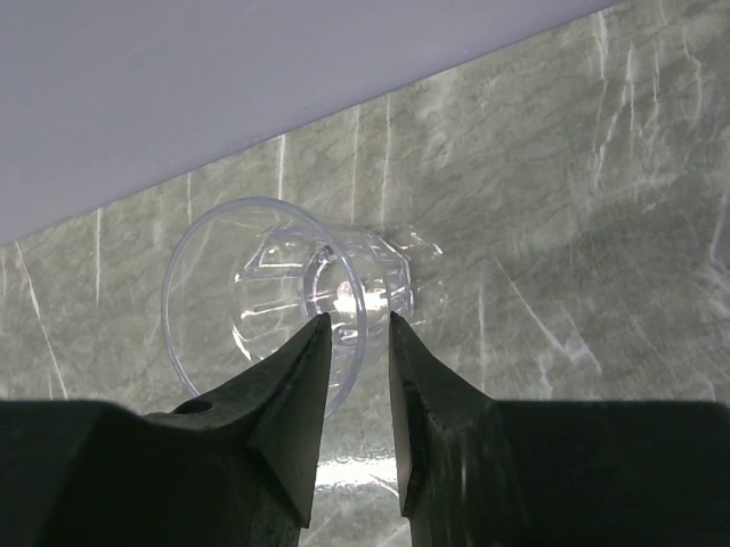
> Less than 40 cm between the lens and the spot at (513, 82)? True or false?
True
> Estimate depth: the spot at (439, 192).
21.8 cm
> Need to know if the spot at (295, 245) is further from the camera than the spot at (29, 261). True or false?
False
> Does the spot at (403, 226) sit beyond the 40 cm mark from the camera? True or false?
False
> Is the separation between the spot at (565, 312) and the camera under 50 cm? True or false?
True
